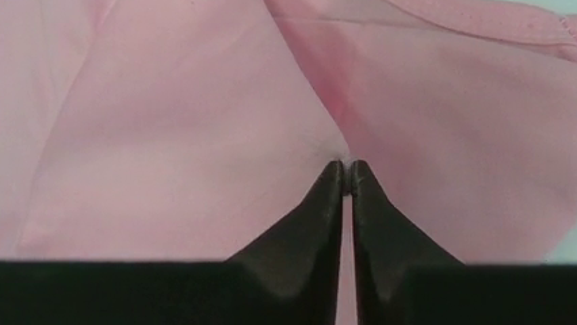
fingertips to the pink cloth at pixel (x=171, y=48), forward component along the gripper's pointing direction only? -> 2.4 inches
Say whether the pink cloth is left of the gripper. Answer yes or no. -> yes
